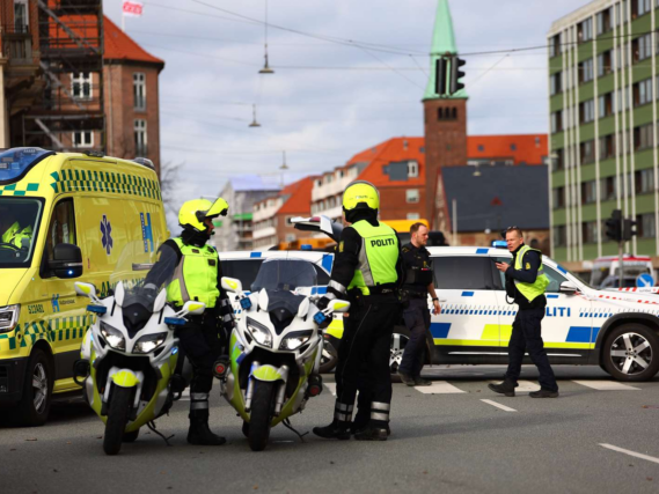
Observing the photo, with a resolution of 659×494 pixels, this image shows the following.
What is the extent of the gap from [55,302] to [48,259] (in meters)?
0.41

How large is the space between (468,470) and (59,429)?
4.48 m

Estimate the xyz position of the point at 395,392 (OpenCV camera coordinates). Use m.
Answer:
(0.80, 1.76, 15.01)

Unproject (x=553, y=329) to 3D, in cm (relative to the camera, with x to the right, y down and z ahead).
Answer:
(292, 107, 1624)

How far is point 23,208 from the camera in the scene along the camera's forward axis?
11.8 m

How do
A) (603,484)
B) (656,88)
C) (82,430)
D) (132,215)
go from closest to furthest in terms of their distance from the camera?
(603,484) → (82,430) → (132,215) → (656,88)

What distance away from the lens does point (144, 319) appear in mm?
8834

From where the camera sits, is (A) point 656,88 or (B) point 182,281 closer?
(B) point 182,281

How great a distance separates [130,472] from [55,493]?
0.89 m

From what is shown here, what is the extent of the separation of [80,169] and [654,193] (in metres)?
67.3

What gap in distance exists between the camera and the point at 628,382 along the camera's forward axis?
16250 millimetres

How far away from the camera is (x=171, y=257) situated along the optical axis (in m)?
9.49

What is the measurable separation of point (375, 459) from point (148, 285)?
2111 mm

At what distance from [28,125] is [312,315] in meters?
47.6

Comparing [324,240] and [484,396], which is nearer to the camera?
[484,396]

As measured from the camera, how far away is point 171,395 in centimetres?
927

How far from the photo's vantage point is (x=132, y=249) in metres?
11.0

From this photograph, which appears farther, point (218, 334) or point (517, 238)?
point (517, 238)

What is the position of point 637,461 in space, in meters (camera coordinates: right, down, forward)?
(2.14, 1.49, 8.67)

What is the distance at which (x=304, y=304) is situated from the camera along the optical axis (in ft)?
29.5

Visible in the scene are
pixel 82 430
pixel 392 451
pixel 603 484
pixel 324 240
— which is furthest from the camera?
pixel 324 240

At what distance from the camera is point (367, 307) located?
967cm

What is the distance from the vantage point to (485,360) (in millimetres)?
16282
